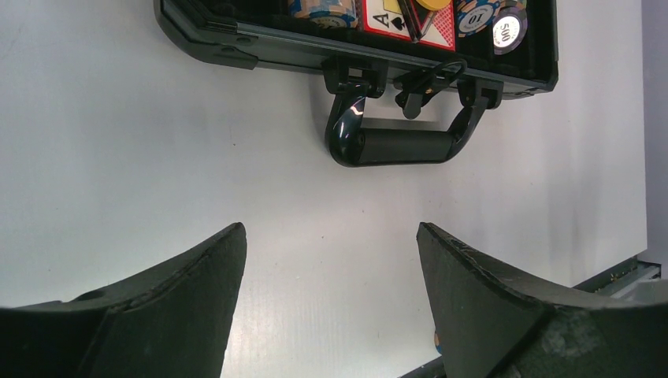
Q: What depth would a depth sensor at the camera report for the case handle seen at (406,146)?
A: About 24.2 centimeters
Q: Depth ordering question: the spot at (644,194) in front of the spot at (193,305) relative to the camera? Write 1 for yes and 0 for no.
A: 0
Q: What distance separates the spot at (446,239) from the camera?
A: About 11.9 centimeters
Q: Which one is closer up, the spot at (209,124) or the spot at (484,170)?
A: The spot at (209,124)
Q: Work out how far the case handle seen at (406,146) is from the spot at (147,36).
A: About 16.9 centimeters
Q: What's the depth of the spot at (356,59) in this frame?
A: About 18.7 centimeters
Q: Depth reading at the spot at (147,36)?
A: About 17.1 centimeters
